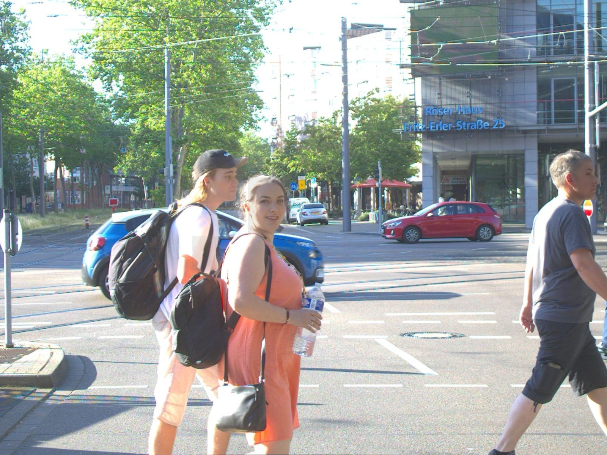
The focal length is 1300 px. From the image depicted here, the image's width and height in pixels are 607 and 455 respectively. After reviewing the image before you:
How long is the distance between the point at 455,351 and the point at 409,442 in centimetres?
508

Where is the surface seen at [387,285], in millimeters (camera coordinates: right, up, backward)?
(1546, -1069, -24090)

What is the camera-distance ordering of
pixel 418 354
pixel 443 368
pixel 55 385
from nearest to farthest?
pixel 55 385, pixel 443 368, pixel 418 354

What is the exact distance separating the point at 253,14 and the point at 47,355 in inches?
2654

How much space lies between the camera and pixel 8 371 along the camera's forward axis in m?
11.0

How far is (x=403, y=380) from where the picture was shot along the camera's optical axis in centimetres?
1136

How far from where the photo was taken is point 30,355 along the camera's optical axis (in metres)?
12.2

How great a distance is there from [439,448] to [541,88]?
56752 mm

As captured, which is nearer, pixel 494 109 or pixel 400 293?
pixel 400 293

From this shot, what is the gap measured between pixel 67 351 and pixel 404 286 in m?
11.9

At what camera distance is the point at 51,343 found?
14522 mm

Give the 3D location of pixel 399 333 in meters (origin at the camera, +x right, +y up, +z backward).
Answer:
(1.14, -1.25, -15.40)

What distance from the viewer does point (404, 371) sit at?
1184cm

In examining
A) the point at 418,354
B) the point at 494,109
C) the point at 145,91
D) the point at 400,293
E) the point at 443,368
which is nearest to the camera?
the point at 443,368

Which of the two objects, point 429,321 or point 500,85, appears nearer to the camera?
point 429,321

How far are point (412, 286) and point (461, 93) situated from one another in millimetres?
41996

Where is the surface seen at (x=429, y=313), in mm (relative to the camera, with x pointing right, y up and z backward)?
(1735, -1182, -17921)

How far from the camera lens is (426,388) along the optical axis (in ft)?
35.8

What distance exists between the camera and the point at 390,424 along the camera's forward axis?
913 centimetres

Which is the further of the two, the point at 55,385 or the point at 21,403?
the point at 55,385

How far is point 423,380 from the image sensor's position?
11358 millimetres

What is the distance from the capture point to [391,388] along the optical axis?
10.8 m

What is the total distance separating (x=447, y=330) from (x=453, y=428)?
22.6ft
